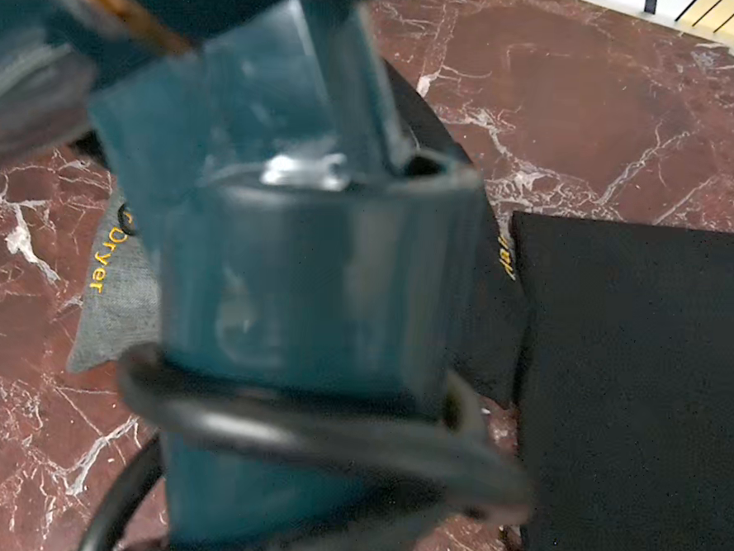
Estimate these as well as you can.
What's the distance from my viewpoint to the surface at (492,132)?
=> Roughly 20.0 inches.
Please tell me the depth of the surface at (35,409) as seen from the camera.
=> Maybe 15.0 inches.
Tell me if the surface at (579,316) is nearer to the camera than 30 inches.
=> Yes
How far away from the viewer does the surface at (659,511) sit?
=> It's 15.3 inches away.
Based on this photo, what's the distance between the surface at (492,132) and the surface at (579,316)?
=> The distance is about 6.5 inches.
